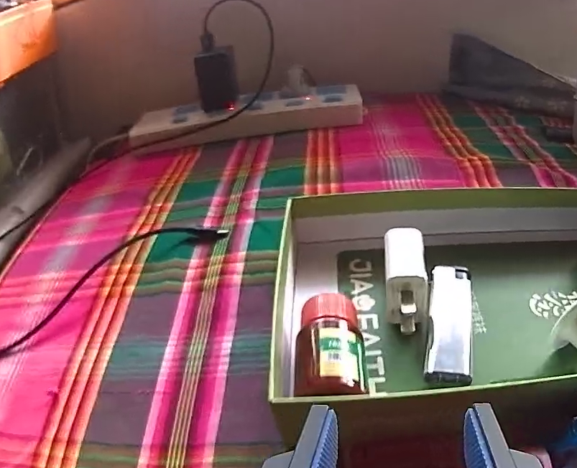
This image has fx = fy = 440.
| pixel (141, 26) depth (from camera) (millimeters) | 508 |
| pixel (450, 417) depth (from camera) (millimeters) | 154 |
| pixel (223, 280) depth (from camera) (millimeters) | 271 |
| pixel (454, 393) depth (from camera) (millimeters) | 144 |
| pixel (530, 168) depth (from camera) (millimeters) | 342 |
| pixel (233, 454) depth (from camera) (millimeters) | 175 |
